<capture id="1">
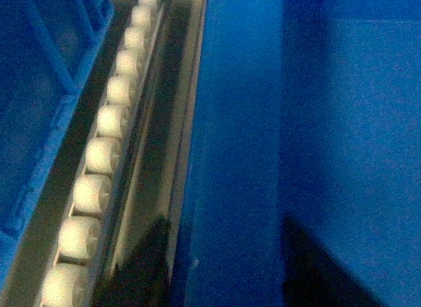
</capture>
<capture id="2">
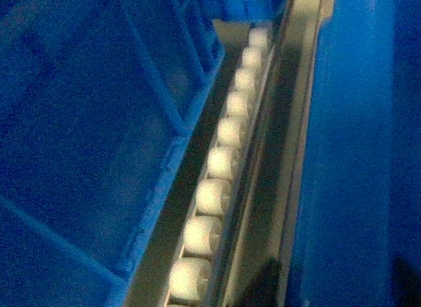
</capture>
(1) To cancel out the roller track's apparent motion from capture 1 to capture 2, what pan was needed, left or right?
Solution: right
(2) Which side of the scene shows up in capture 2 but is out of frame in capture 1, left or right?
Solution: left
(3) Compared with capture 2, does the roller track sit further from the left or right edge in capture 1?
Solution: right
